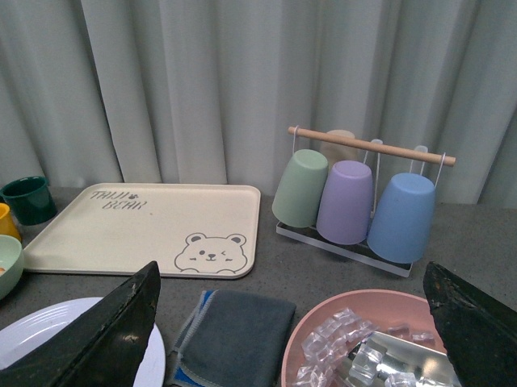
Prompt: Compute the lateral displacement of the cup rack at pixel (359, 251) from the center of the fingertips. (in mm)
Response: right 151

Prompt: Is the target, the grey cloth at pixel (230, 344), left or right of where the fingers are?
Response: left

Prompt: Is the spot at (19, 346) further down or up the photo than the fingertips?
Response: down

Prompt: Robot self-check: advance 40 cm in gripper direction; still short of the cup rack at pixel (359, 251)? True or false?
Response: false

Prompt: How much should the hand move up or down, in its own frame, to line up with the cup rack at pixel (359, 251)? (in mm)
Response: down 261

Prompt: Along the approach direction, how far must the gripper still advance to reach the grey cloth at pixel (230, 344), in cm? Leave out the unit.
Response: 16.0

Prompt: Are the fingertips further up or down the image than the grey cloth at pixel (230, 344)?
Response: up

